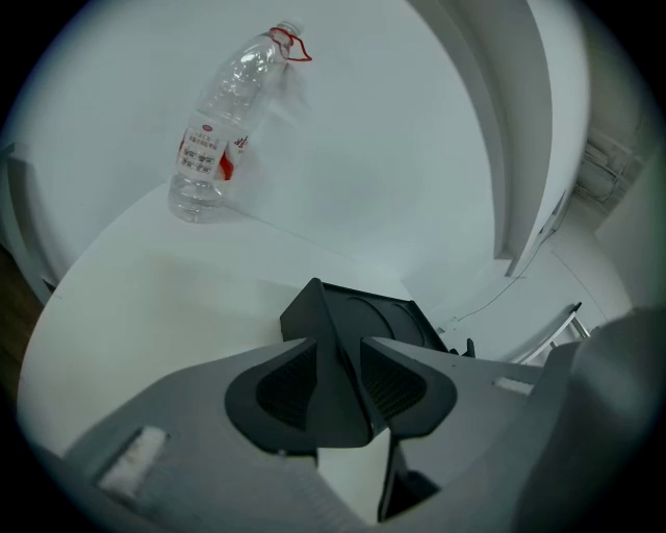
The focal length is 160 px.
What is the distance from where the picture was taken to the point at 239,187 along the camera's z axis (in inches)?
9.73

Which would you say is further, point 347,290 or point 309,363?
point 347,290

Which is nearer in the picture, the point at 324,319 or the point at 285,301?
the point at 324,319

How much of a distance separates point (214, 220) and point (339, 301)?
0.238 meters

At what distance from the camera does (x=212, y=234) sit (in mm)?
197

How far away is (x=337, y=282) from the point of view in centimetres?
33.3

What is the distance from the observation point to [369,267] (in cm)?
52.4

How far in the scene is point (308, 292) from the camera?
151mm

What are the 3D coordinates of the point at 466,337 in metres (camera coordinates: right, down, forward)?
(1.483, 0.834, 1.362)

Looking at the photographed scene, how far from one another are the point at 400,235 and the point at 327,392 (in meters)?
0.457

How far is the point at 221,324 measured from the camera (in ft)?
0.434

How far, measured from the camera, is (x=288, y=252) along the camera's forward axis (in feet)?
0.965

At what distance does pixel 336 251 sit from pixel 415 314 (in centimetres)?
25.7

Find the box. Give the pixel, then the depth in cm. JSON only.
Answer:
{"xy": [367, 311], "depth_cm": 17.6}

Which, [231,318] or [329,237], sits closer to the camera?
[231,318]

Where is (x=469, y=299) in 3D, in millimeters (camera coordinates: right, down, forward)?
(1471, 387, 1381)

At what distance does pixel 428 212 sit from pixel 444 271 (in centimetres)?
49.8

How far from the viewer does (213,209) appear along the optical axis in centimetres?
22.9

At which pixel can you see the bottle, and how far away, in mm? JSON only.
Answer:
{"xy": [213, 136], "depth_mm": 123}
